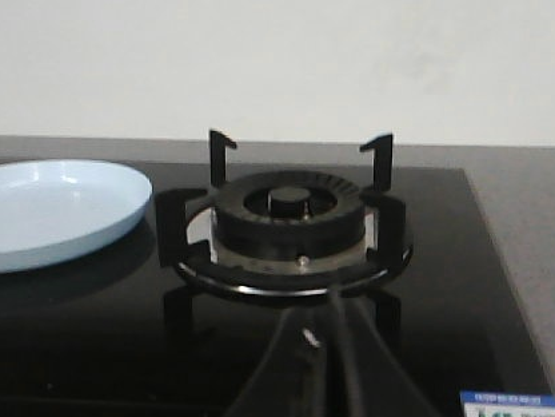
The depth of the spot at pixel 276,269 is 42.7 cm.
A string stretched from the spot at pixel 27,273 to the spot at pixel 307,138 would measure 38.6 cm.
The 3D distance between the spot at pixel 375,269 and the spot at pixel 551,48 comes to 40.1 cm.
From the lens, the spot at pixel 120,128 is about 77.8 cm away.
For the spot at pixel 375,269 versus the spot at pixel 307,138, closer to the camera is the spot at pixel 375,269.
